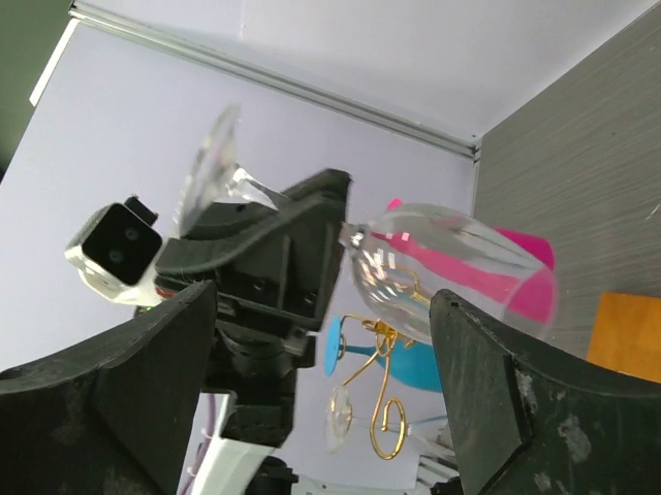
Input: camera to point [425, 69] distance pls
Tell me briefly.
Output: Relative to the camera, point [425, 69] sits at a depth of 90.5 centimeters.
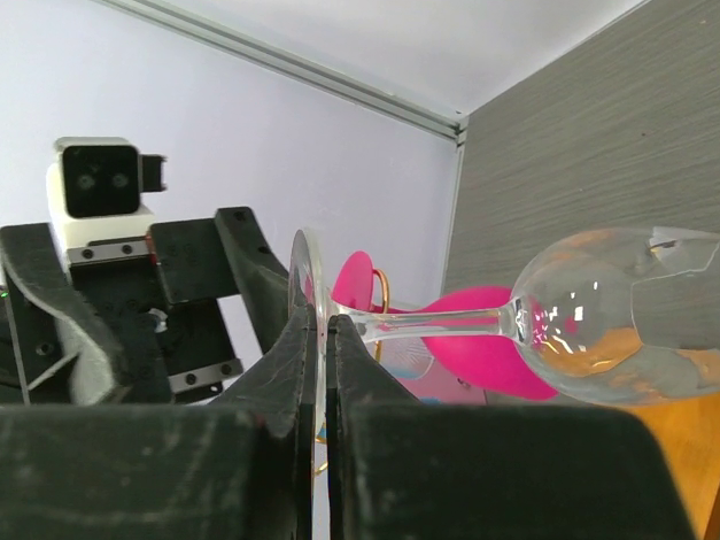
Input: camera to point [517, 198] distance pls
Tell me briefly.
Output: Relative to the camera, point [517, 198] sits at a depth of 75.8 centimeters.
